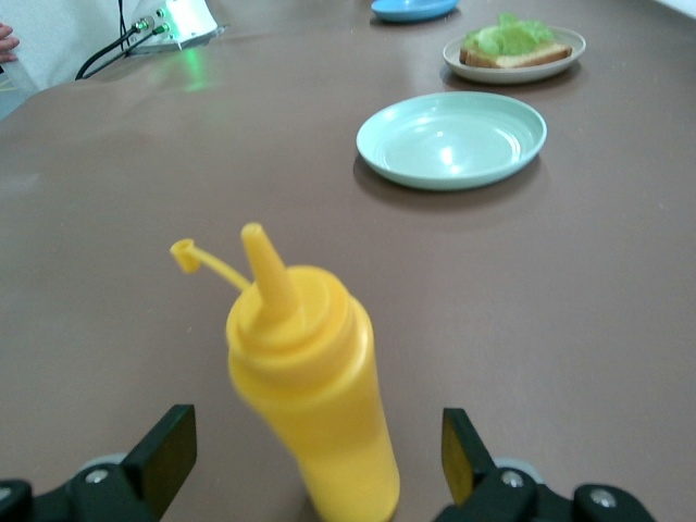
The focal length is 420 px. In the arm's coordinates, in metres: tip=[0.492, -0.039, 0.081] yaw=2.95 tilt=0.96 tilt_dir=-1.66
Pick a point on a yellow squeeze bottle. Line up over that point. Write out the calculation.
Yellow squeeze bottle: at (302, 369)
Spot straight below the gripper: (323, 416)
Error right in the image ~ 0.007 m (measured in the arm's xy plane; from this camera angle, the point appears left of the landing spot)
Error up in the image ~ -0.018 m (measured in the arm's xy plane; from this camera angle, the point appears above the landing spot)
Image right, in the arm's axes = (cos(yaw), sin(yaw)) = (cos(2.95), sin(2.95)) = (-0.982, 0.190)
Image up, in the arm's axes = (-sin(yaw), cos(yaw)) = (-0.190, -0.982)
Move = error right * image right + error up * image up = 0.007 * (-0.982, 0.190) + (-0.018) * (-0.190, -0.982) = (-0.003, 0.019) m
Goal = tip + move = (0.492, -0.039) + (-0.003, 0.019) = (0.489, -0.020) m
Length of the move = sqrt((-0.003)**2 + 0.019**2) = 0.019 m
Lined up before moving (within 0.02 m)? 0.019 < 0.02, so yes
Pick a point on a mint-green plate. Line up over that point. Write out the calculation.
Mint-green plate: at (448, 140)
Spot straight below the gripper: (323, 416)
Error right in the image ~ 0.117 m
Error up in the image ~ 0.359 m
Image right, in the arm's axes = (cos(yaw), sin(yaw)) = (cos(2.95), sin(2.95)) = (-0.982, 0.190)
Image up, in the arm's axes = (-sin(yaw), cos(yaw)) = (-0.190, -0.982)
Move = error right * image right + error up * image up = 0.117 * (-0.982, 0.190) + 0.359 * (-0.190, -0.982) = (-0.183, -0.330) m
Goal = tip + move = (0.492, -0.039) + (-0.183, -0.330) = (0.309, -0.369) m
Length of the move = sqrt((-0.183)**2 + (-0.330)**2) = 0.377 m
Lined up before moving (within 0.02 m)? 0.377 >= 0.02, so no
